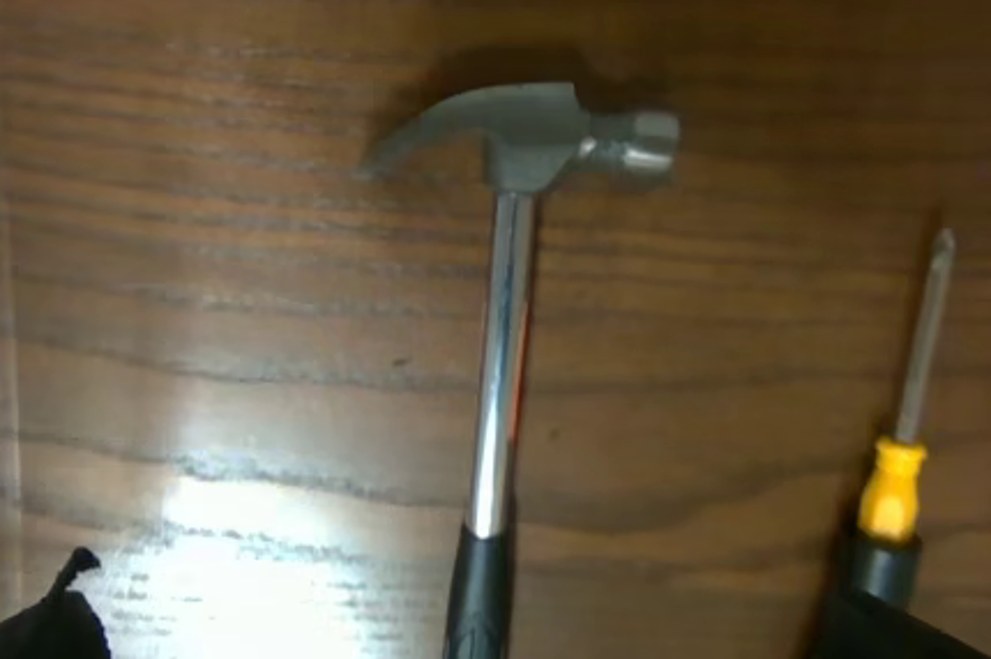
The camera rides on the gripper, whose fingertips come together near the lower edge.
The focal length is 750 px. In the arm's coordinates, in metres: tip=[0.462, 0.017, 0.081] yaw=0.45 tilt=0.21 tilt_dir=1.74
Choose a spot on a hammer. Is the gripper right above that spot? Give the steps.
Hammer: at (545, 141)
Going straight down, the gripper lands at: (433, 439)
Error right in the image ≈ 0.022 m
Error up in the image ≈ 0.069 m
Image right, in the arm's axes = (cos(yaw), sin(yaw)) = (cos(0.45), sin(0.45)) = (0.900, 0.435)
Image up, in the arm's axes = (-sin(yaw), cos(yaw)) = (-0.435, 0.900)
Move = error right × image right + error up × image up = 0.022 × (0.900, 0.435) + 0.069 × (-0.435, 0.900) = (-0.010, 0.072) m
Goal = tip + move = (0.462, 0.017) + (-0.010, 0.072) = (0.452, 0.089) m
Distance to move = √((-0.010)² + 0.072²) = 0.073 m
Lined up (within 0.02 m)? 0.073 ≥ 0.02, so no
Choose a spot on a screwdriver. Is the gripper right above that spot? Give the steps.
Screwdriver: at (888, 498)
Going straight down, the gripper lands at: (433, 439)
Error right in the image ≈ 0.109 m
Error up in the image ≈ -0.011 m
Image right, in the arm's axes = (cos(yaw), sin(yaw)) = (cos(0.45), sin(0.45)) = (0.900, 0.435)
Image up, in the arm's axes = (-sin(yaw), cos(yaw)) = (-0.435, 0.900)
Move = error right × image right + error up × image up = 0.109 × (0.900, 0.435) + (-0.011) × (-0.435, 0.900) = (0.103, 0.038) m
Goal = tip + move = (0.462, 0.017) + (0.103, 0.038) = (0.565, 0.055) m
Distance to move = √(0.103² + 0.038²) = 0.110 m
Lined up (within 0.02 m)? 0.110 ≥ 0.02, so no
